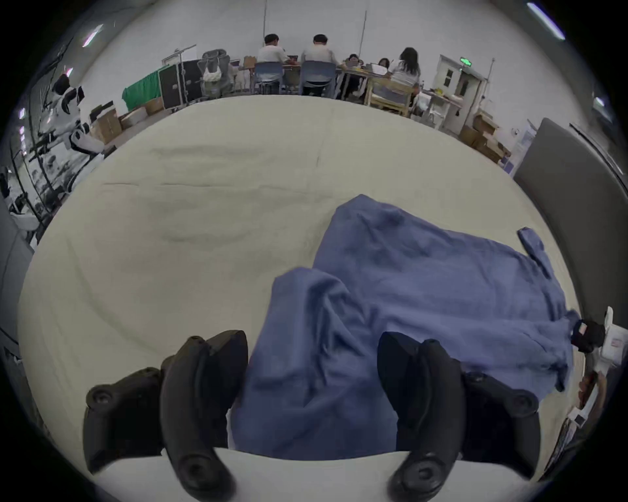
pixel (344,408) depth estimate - 93 mm.
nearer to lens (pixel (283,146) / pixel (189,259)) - Pixel (189,259).
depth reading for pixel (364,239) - 174 mm.
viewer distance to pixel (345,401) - 97 mm.
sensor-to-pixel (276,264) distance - 161 mm.
